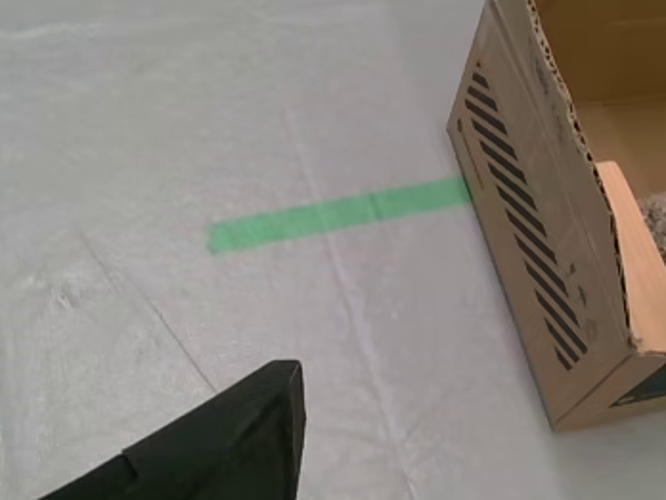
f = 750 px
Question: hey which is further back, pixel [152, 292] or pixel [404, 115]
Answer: pixel [404, 115]

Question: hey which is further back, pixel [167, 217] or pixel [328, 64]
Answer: pixel [328, 64]

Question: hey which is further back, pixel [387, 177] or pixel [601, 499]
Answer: pixel [387, 177]

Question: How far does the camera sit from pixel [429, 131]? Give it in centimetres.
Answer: 46.1

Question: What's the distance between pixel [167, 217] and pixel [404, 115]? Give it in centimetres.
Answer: 15.5

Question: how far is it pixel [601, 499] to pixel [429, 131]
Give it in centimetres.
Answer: 23.3

